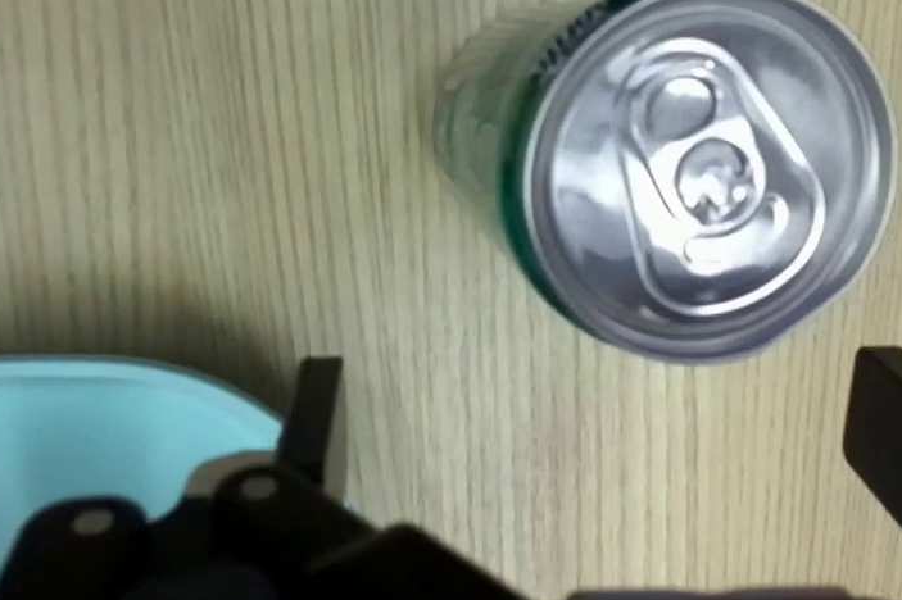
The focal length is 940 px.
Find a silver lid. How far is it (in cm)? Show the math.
Position in the image: (706, 177)
Opposite edges: (551, 281), (864, 53)
Apparent span = √((864 - 551)² + (281 - 53)²) = 387 px
True span ≈ 5.5 cm
Depth = focal length · true span / apparent span = 940 · 5.5 / 387 = 13.4 cm
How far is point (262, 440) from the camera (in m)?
0.233
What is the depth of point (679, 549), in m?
0.279
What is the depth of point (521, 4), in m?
0.234
